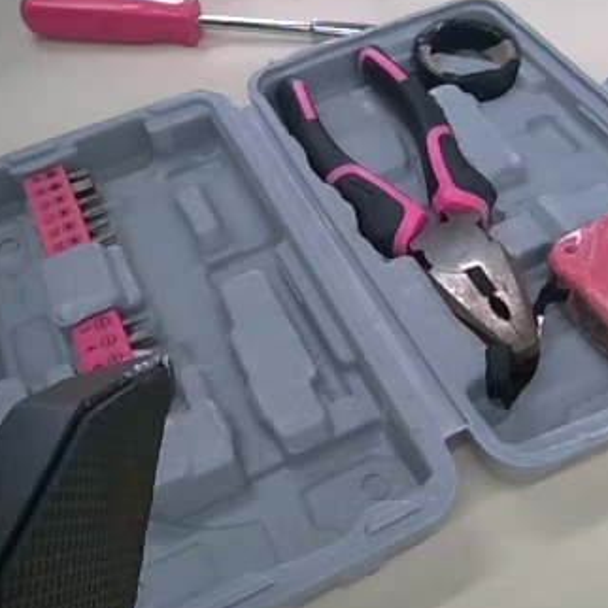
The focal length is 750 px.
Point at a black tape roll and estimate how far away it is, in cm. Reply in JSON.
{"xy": [469, 53], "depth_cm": 32.6}
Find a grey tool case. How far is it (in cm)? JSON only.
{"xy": [331, 378], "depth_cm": 22.8}
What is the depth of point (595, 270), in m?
0.236
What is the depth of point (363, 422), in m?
0.219
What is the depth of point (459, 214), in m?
0.258
